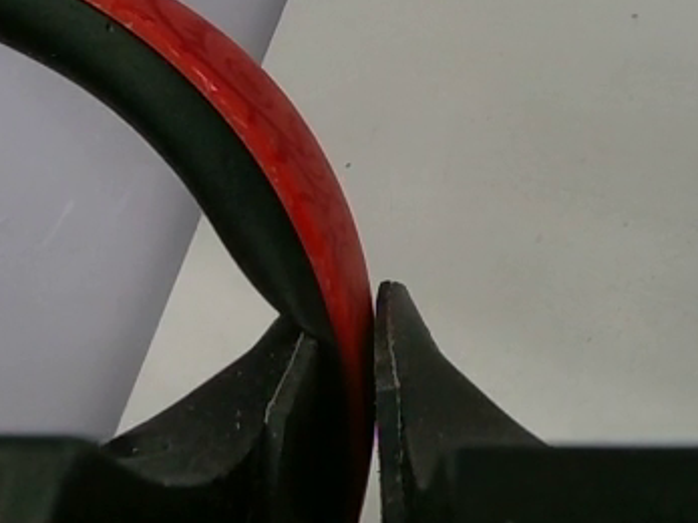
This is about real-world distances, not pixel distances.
Query: What's the straight distance from pixel x=214, y=288 over to pixel x=292, y=389? Answer in a sentence.
Result: Pixel x=214, y=288 and pixel x=292, y=389 sit about 798 millimeters from each other.
Query: What's the straight distance from pixel x=171, y=449 over to pixel x=515, y=83? Answer in a sentence.
Result: Pixel x=171, y=449 and pixel x=515, y=83 sit about 606 millimeters from each other.
Query: What's the straight distance from pixel x=505, y=127 over to pixel x=37, y=186? Answer in a sentence.
Result: Pixel x=505, y=127 and pixel x=37, y=186 sit about 523 millimeters from each other.
Query: For this image, determine the depth of pixel x=171, y=449. Answer in a sentence.
Result: The distance from the camera to pixel x=171, y=449 comes out to 75 millimeters.
Query: Which one is more distant from the lens: pixel x=87, y=192 or pixel x=505, y=127? Answer in a sentence.
Result: Between pixel x=505, y=127 and pixel x=87, y=192, the one that lies farther from the camera is pixel x=87, y=192.
Query: Which is nearest the camera out of pixel x=37, y=186 and pixel x=292, y=389? Answer in a sentence.
Result: Of pixel x=37, y=186 and pixel x=292, y=389, the shallower in depth is pixel x=292, y=389.
